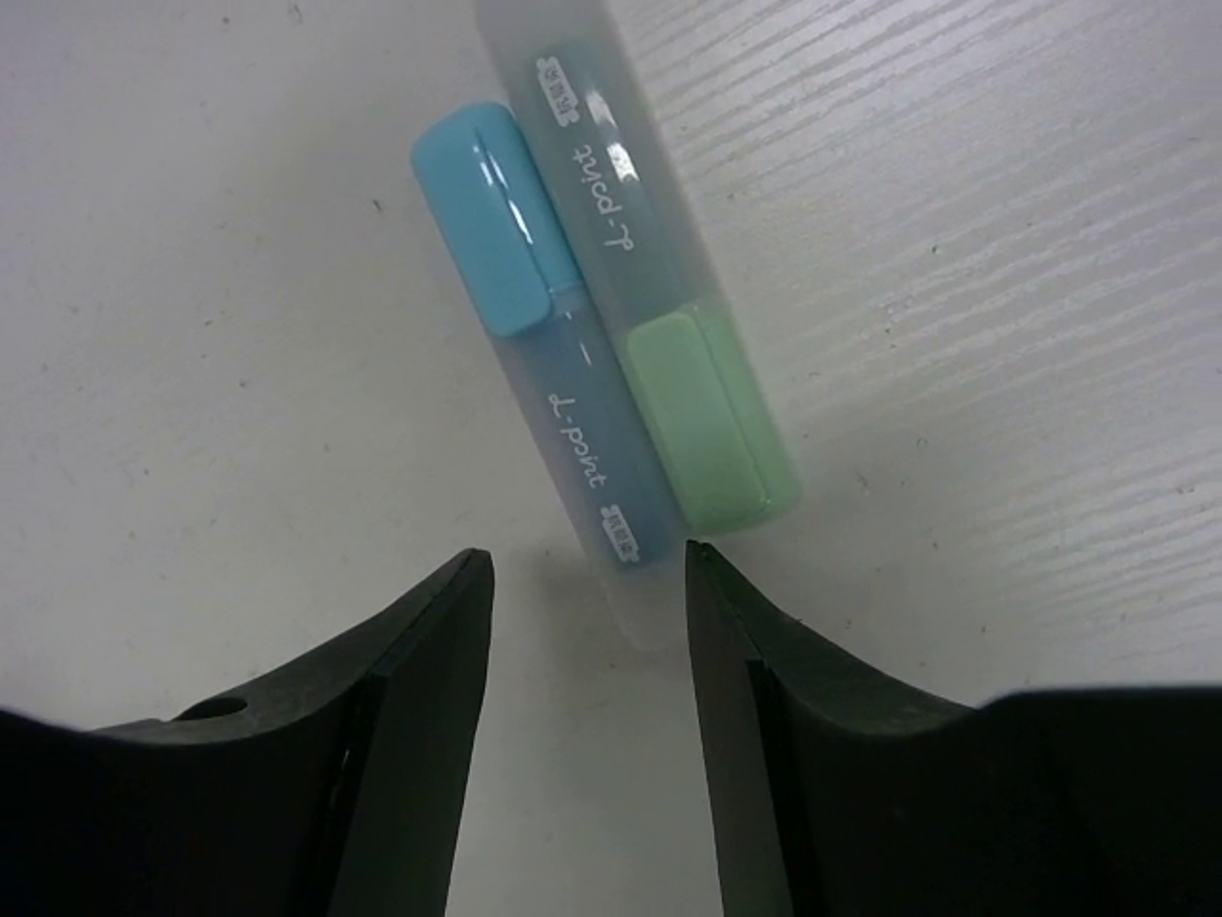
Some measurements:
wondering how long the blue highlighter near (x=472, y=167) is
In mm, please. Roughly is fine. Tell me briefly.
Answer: Measured end to end, the blue highlighter near (x=472, y=167) is approximately 97 mm.
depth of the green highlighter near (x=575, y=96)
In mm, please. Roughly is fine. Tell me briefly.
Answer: Measured from the camera, the green highlighter near (x=575, y=96) is 139 mm away.
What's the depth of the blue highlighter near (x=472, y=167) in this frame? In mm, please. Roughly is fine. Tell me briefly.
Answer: Looking through the camera, the blue highlighter near (x=472, y=167) is about 144 mm away.
